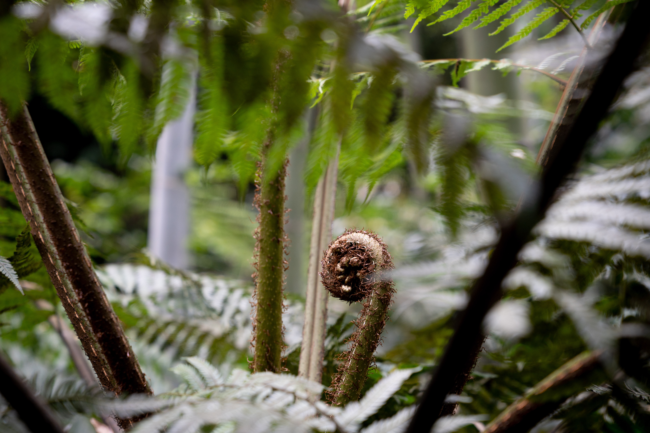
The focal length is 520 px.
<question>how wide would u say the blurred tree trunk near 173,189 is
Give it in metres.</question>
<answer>About 0.104m.</answer>
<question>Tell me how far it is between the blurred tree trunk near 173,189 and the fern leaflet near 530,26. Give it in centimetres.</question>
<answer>About 117.1cm.</answer>
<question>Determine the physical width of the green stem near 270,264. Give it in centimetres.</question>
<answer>About 2.3cm.</answer>
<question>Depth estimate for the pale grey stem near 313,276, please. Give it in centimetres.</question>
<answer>About 47.9cm.</answer>
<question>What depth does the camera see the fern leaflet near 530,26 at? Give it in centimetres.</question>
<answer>About 42.8cm.</answer>
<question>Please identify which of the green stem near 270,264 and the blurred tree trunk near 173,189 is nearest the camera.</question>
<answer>The green stem.</answer>
